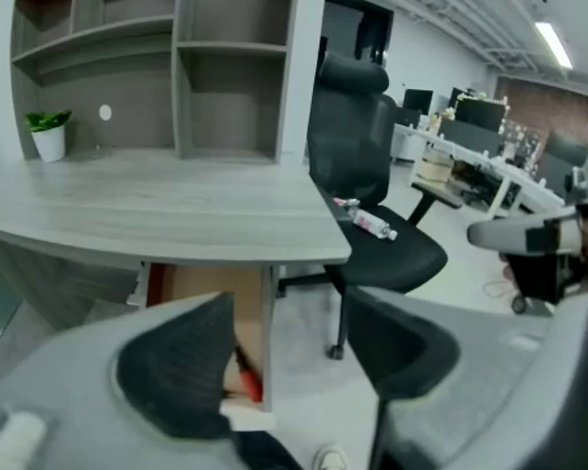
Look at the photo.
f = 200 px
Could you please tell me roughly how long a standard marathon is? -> A standard marathon is about 42.2 kilometres long.
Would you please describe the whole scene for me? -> This is an office with a grey wood-look desk and shelves in front, with a small potted plant on the desk and an open drawer beneath it. A black office chair with a bottle lying on its seat stands beside the desk. More desks and monitors can be seen in the background, and the dark gripper fingers are in the foreground.
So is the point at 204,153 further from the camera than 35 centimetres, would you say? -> Yes
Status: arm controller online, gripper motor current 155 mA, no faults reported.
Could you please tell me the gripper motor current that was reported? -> 155 mA
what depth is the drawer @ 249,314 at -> Roughly 33.1 centimetres from the viewpoint.
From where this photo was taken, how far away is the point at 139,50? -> I'd estimate 29.2 centimetres.
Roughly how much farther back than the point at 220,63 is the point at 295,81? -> The point at 295,81 is farther by 7.1 centimetres.
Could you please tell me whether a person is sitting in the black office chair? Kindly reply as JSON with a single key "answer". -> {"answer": "no"}
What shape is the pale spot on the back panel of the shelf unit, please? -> Round, like a small disc.
